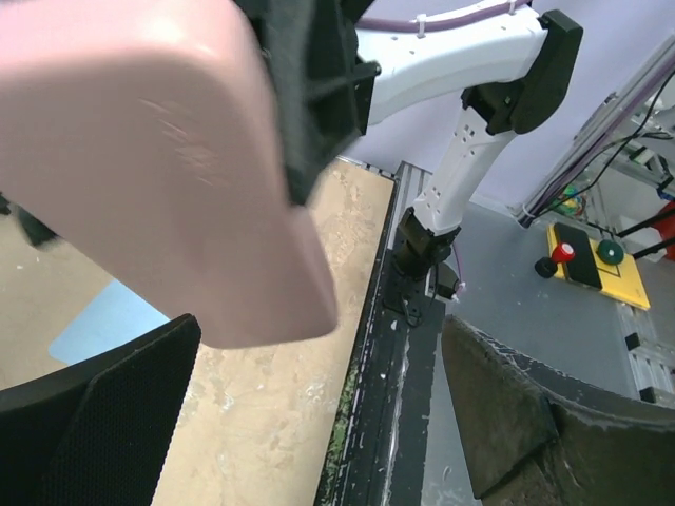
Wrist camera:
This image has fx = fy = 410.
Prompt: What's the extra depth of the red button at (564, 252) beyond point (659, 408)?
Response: 73.0 centimetres.

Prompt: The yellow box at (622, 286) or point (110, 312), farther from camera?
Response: The yellow box at (622, 286).

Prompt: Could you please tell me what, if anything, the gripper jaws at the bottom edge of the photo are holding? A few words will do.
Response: Nothing; they are open

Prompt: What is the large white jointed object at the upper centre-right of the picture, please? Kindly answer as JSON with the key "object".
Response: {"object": "robot arm"}

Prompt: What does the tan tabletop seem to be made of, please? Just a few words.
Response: Wood

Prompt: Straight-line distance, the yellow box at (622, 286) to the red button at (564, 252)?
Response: 19.3 centimetres.

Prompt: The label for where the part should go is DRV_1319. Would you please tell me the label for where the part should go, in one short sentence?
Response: The part should go to DRV_1319.

